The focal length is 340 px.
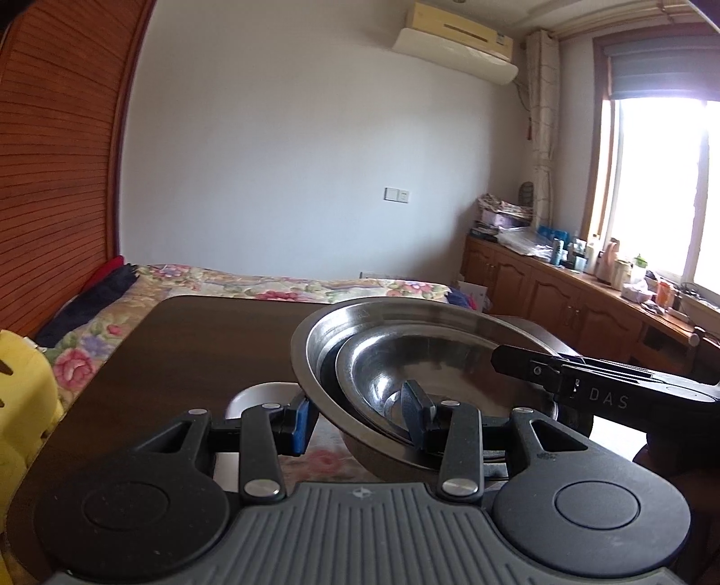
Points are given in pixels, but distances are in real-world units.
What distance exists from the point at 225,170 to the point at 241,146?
187 mm

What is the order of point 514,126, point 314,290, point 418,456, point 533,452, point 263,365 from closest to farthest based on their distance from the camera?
point 533,452, point 418,456, point 263,365, point 314,290, point 514,126

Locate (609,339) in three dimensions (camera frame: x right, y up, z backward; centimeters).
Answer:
(106.1, -11.2, -117.8)

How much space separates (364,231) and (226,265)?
96.6 centimetres

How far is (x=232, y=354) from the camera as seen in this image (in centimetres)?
36.2

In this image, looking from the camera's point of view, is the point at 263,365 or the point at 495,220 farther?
the point at 495,220

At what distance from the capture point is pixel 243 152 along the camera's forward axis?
185.0cm

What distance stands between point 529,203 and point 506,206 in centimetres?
31.7

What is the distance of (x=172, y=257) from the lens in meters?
1.993

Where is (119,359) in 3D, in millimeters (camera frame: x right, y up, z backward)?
(-279, -52, -303)

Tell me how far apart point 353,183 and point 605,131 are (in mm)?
1716

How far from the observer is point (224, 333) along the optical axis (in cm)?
40.4

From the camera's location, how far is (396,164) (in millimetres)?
2091

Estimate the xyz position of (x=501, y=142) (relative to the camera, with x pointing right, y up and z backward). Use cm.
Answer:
(101.9, 129.3, -214.4)

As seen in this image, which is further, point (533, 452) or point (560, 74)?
point (560, 74)

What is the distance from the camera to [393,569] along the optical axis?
0.138 feet

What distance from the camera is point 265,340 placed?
40.6 centimetres

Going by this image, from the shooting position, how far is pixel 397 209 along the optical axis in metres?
2.216

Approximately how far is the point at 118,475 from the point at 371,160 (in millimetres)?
2259

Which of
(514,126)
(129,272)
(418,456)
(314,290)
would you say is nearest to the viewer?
(418,456)

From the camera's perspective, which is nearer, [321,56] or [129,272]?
[129,272]

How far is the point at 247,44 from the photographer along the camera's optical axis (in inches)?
60.92

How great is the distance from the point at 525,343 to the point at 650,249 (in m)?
1.913
